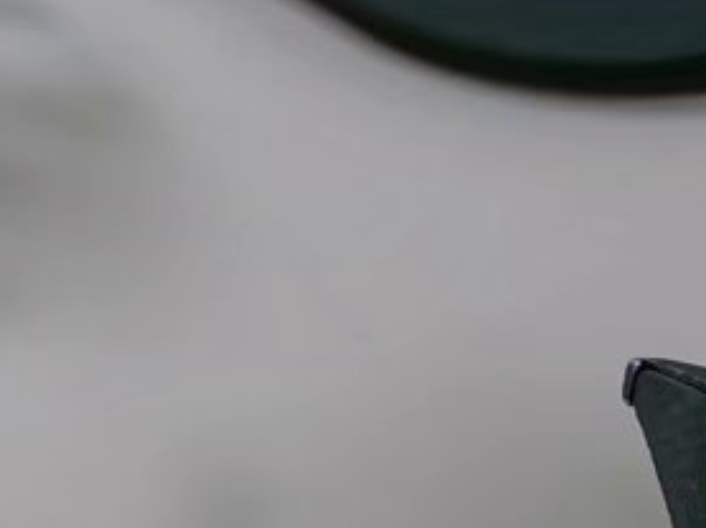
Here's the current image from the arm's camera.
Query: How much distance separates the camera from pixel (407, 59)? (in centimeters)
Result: 31.1 cm
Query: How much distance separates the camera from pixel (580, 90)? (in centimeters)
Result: 29.6 cm
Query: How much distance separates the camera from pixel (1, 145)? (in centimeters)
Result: 27.8 cm
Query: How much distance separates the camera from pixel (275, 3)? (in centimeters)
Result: 33.9 cm
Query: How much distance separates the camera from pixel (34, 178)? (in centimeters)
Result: 26.7 cm
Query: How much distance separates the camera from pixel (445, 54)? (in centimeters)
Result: 30.8 cm
